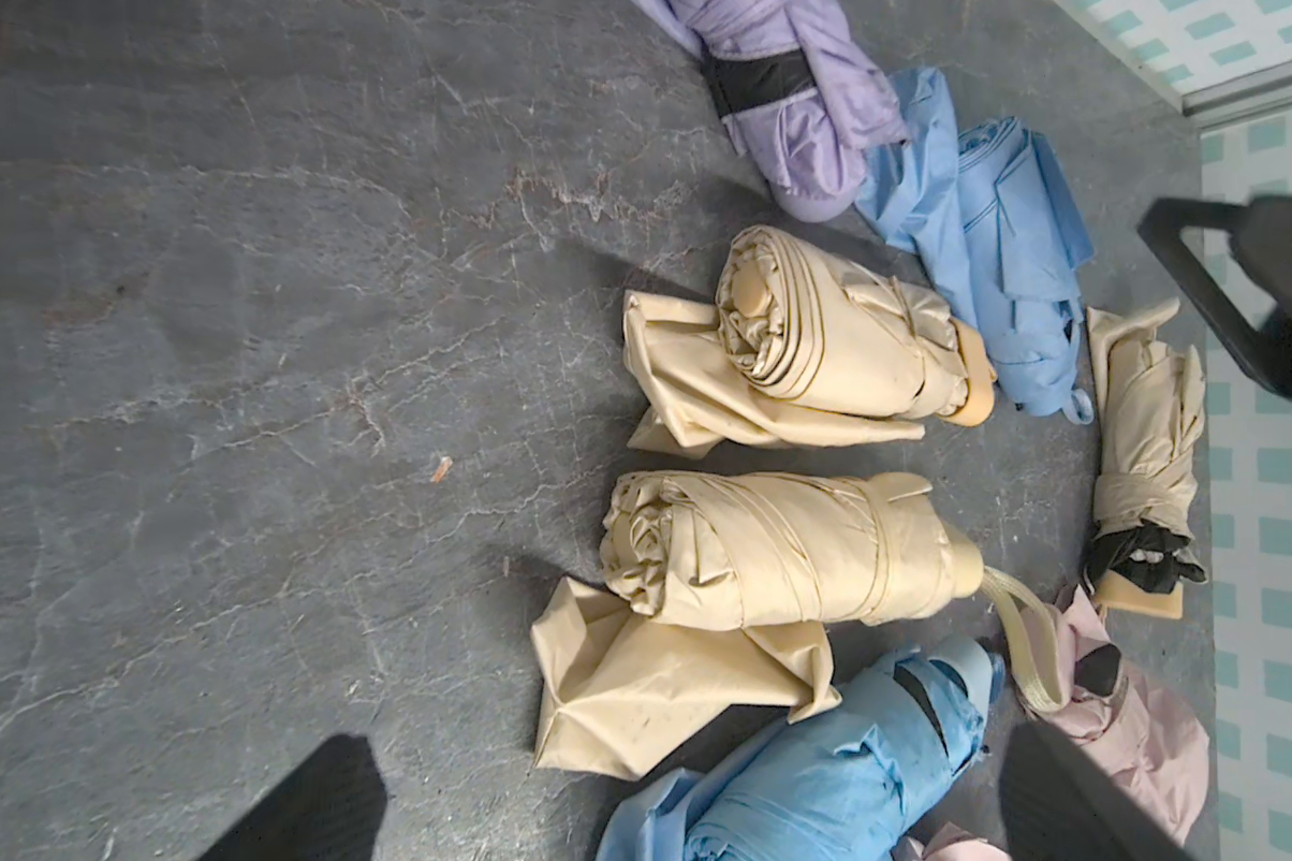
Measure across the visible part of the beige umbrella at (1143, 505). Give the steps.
Physical span ≈ 20.0 cm
Opposite edges: (1142, 310), (1144, 613)
Span in pixels = sqrt((1144 - 1142)^2 + (613 - 310)^2) = 303 px
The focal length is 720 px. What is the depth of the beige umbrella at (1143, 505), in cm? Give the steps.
Depth = focal length * physical span / span in pixels = 720 * 20.0 / 303 = 47.5 cm
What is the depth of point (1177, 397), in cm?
50.0
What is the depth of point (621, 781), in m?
0.269
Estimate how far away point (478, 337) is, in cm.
24.5
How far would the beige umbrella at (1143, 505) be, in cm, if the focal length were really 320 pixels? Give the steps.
Depth = focal length * physical span / span in pixels = 320 * 20.0 / 303 = 21.1 cm
